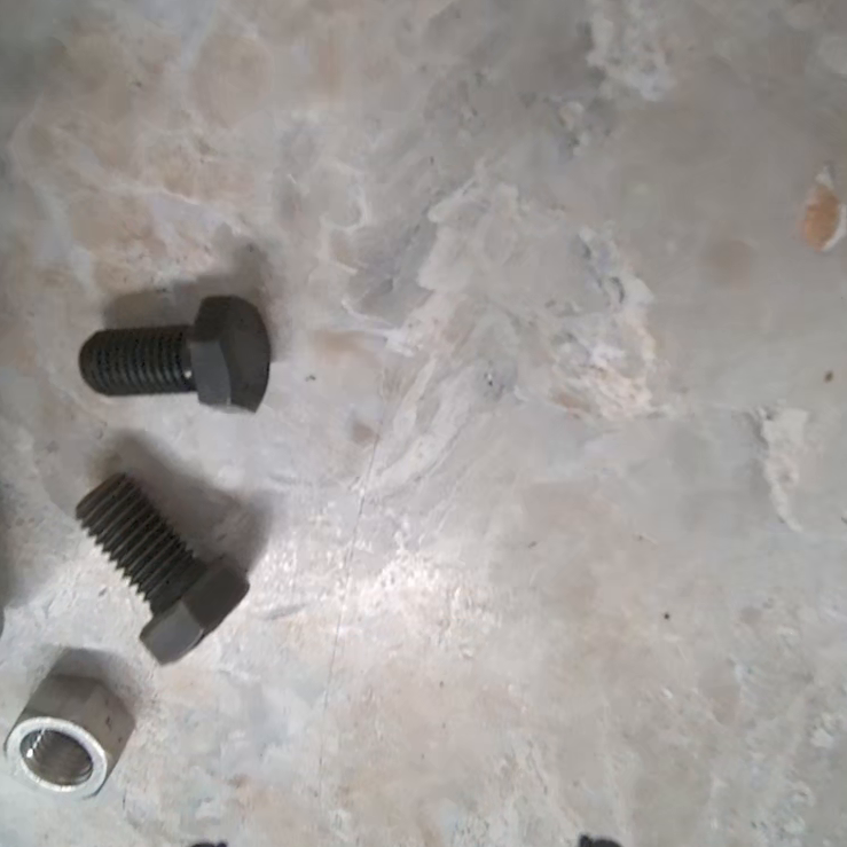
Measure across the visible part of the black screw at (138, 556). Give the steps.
Real span: about 3.4 cm
Opposite edges: (82, 500), (211, 629)
Apparent span = sqrt((211 - 82)^2 + (629 - 500)^2) = 182 px
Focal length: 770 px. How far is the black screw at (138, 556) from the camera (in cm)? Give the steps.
Distance = focal length * real span / apparent span = 770 * 3.4 / 182 = 14.4 cm
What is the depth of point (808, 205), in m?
0.128
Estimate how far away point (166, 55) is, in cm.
12.7
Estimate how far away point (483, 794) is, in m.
0.185
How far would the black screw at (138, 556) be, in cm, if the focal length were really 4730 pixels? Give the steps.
Distance = focal length * real span / apparent span = 4730 * 3.4 / 182 = 88.4 cm
